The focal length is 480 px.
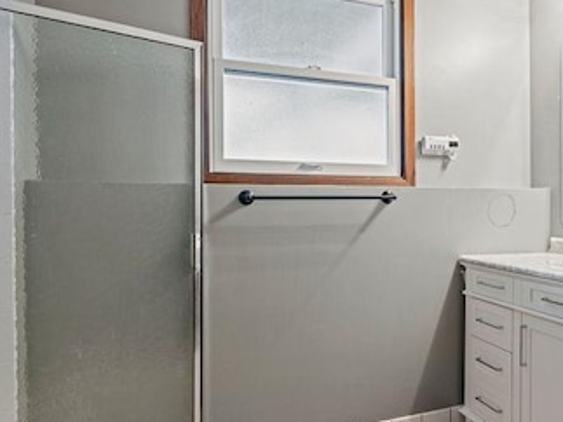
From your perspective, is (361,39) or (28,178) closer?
(28,178)

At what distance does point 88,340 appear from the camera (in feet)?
6.20

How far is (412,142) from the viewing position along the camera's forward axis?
231 cm

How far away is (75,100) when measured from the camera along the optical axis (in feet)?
6.11

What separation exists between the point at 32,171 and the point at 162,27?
0.77 meters

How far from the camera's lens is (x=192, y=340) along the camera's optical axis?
203cm

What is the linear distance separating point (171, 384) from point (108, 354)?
0.88 feet

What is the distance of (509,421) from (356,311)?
79 centimetres

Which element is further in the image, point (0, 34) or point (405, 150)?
point (405, 150)

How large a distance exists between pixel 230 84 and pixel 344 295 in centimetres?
108

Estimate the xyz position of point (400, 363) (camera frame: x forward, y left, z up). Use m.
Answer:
(2.24, -0.58, -0.73)

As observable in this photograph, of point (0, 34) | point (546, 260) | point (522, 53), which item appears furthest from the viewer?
point (522, 53)

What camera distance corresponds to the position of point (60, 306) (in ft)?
6.09

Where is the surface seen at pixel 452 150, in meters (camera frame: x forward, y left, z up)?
(2.32, -0.88, 0.31)

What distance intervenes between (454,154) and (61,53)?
5.63ft

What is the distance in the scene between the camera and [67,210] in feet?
6.11

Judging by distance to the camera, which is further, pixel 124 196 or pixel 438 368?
pixel 438 368

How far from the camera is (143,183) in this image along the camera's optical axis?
1.96 metres

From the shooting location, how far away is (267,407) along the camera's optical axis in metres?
2.13

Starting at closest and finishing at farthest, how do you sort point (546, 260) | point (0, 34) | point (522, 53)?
point (0, 34) < point (546, 260) < point (522, 53)

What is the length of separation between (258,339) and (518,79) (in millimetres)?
1932

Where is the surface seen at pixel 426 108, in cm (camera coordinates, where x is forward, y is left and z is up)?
(234, -74, 52)

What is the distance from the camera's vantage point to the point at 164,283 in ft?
6.53
